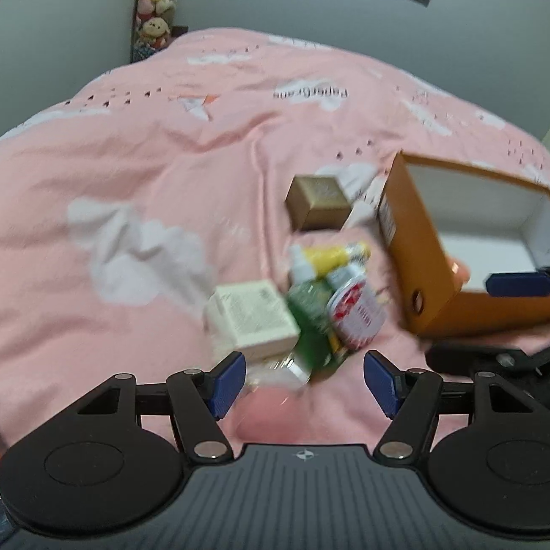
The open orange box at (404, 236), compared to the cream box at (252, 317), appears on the right side in the image.
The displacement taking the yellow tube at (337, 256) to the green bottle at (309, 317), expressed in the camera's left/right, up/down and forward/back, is 2.9 cm to the left, 5.8 cm down and 5.2 cm back.
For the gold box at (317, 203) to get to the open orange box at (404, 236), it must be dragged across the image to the right.
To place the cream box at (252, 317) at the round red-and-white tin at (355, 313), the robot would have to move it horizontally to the right in the image.
